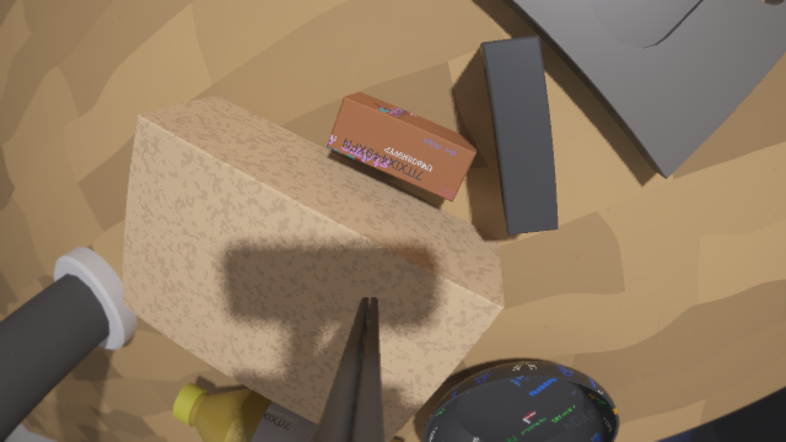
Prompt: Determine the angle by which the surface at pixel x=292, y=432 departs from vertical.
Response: About 8 deg

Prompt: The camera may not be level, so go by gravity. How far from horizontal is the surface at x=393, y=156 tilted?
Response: About 0 deg

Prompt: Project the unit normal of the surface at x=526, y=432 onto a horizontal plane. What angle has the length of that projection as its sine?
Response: About 0 deg

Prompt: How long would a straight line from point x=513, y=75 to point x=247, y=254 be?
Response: About 115 mm

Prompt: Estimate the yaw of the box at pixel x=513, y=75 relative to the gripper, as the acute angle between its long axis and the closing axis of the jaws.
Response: About 80 deg

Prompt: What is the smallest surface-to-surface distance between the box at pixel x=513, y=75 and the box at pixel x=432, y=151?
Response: About 8 mm

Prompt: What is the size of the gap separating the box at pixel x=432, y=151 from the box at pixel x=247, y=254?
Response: About 9 mm

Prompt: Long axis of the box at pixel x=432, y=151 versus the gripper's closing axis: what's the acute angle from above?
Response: About 23 deg

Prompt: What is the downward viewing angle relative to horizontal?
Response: About 64 deg

